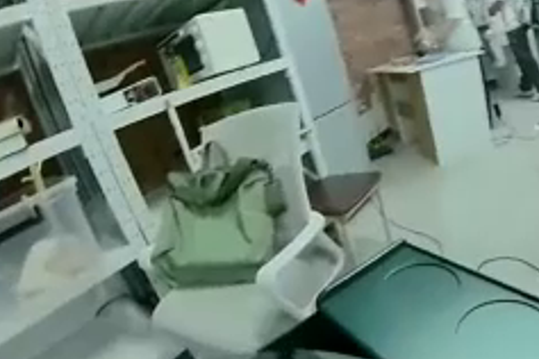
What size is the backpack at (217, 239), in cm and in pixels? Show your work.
Real size: about 39.4 cm
Edges: (208, 285), (232, 163)
Size in pixels = sqrt((232 - 208)^2 + (285 - 163)^2) = 124 px
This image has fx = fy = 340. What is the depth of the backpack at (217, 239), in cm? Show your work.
Depth = focal length * real size / size in pixels = 340 * 39.4 / 124 = 108.0 cm
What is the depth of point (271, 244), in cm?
100.1
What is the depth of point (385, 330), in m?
0.303
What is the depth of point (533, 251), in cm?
125.9
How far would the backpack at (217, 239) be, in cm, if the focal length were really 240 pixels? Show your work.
Depth = focal length * real size / size in pixels = 240 * 39.4 / 124 = 76.3 cm
